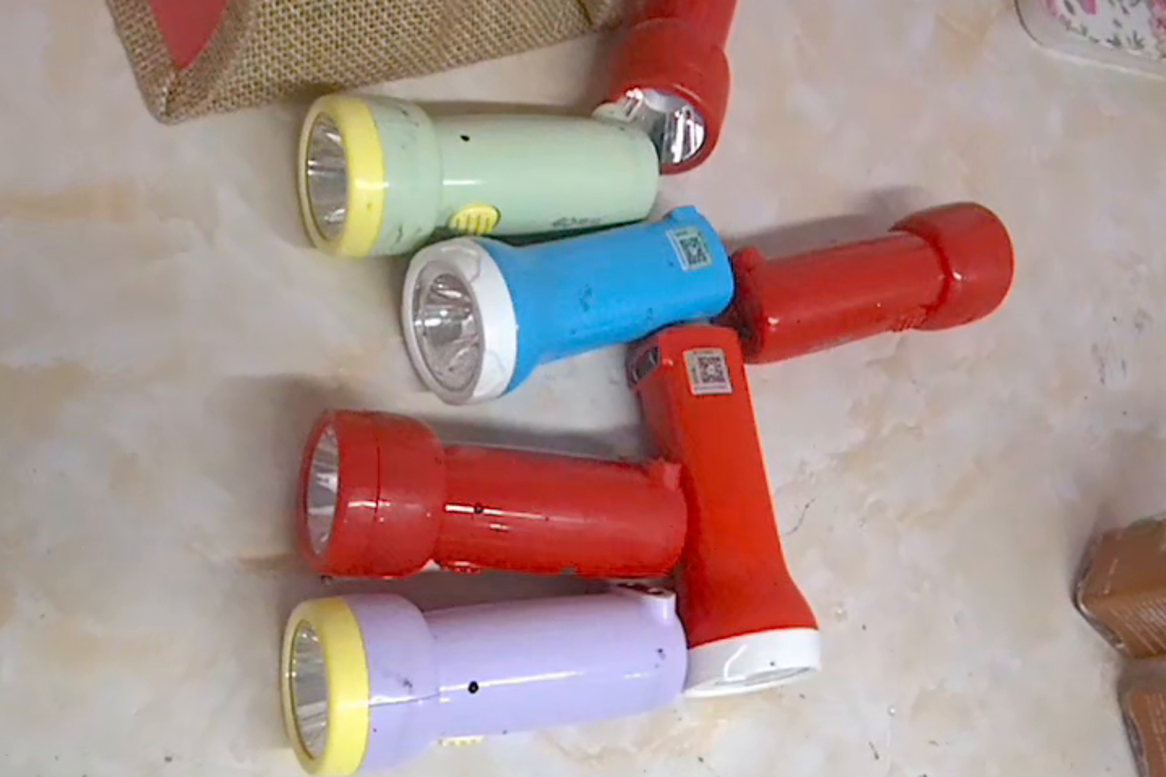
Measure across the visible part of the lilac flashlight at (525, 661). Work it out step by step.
Real size: about 12.1 cm
Opposite edges: (282, 692), (683, 642)
Size in the image = sqrt((683 - 282)^2 + (692 - 642)^2) = 404 px
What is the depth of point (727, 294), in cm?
38.3
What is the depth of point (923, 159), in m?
0.481
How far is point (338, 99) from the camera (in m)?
0.321
